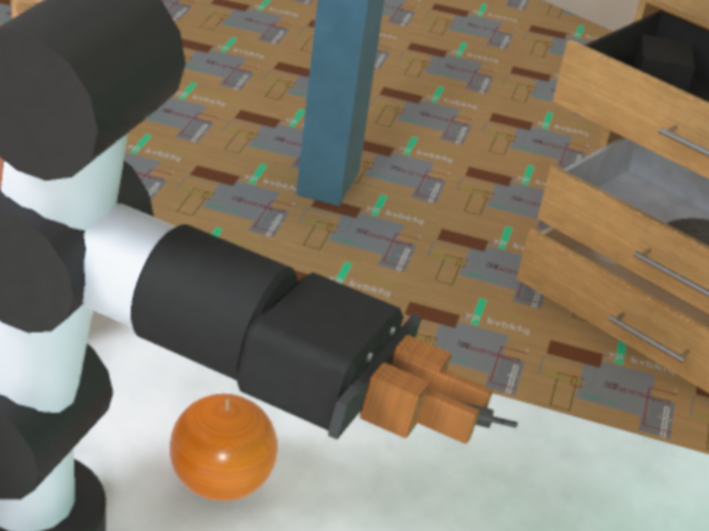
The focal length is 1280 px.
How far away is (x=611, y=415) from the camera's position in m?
2.197

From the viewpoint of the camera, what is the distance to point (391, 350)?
68.6 centimetres

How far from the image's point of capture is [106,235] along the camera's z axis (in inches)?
27.39

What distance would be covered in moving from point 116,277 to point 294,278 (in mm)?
97

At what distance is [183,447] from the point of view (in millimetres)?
902

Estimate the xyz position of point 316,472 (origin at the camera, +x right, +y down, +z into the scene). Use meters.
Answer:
(-0.029, 0.158, 0.975)

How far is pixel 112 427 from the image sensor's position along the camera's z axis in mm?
986

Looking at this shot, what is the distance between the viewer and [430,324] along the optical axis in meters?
2.341

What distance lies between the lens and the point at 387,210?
103.70 inches

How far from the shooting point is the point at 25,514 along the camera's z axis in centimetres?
83.5

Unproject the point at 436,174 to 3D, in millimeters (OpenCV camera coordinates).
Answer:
(176, -196, 2774)

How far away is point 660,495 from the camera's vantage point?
1.002 metres

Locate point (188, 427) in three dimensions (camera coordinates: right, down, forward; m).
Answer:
(-0.118, 0.115, 0.905)
